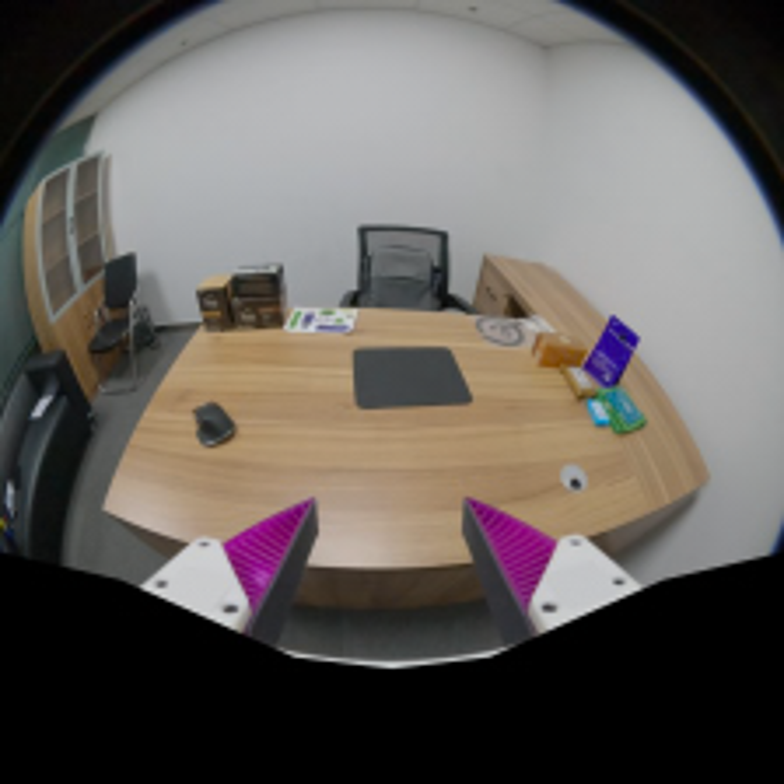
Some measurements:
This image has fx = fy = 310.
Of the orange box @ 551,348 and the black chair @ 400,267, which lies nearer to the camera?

the orange box

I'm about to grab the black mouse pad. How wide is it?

roughly 24.5 cm

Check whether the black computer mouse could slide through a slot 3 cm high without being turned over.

nope

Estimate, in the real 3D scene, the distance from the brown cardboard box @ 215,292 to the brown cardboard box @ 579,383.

roughly 100.9 cm

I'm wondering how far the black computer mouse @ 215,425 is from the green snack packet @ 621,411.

roughly 95.5 cm

